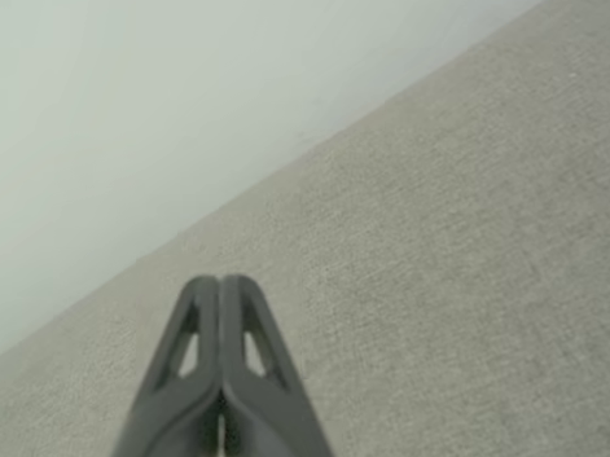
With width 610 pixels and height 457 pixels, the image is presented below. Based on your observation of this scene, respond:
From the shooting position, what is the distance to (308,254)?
368mm

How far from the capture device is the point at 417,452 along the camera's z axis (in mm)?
234

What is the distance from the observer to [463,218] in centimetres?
31.1

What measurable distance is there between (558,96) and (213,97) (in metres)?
0.376

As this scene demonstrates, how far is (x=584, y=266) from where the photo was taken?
0.828ft

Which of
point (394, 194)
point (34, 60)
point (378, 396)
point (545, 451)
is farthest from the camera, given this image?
point (34, 60)

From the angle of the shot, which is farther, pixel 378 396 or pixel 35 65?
pixel 35 65

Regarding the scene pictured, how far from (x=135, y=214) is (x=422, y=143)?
1.362ft

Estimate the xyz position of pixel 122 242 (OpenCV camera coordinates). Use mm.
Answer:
(-214, 16, 731)

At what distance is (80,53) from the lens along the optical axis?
61.2cm

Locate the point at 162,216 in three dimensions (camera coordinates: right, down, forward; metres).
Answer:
(-0.162, -0.014, 0.713)

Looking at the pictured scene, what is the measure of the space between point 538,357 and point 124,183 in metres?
0.542

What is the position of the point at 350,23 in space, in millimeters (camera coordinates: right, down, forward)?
(40, -189, 609)

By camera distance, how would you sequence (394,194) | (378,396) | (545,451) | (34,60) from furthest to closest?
(34,60) > (394,194) > (378,396) > (545,451)

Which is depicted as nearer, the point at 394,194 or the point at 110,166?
the point at 394,194

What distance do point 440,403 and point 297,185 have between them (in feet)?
0.775

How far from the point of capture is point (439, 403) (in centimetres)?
24.3

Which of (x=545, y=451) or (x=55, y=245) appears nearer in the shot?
(x=545, y=451)

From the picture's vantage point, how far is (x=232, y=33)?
608mm

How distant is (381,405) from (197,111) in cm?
45.6

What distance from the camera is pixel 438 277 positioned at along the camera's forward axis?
0.954 ft

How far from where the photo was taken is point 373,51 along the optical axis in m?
0.624

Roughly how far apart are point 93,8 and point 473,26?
35.1cm
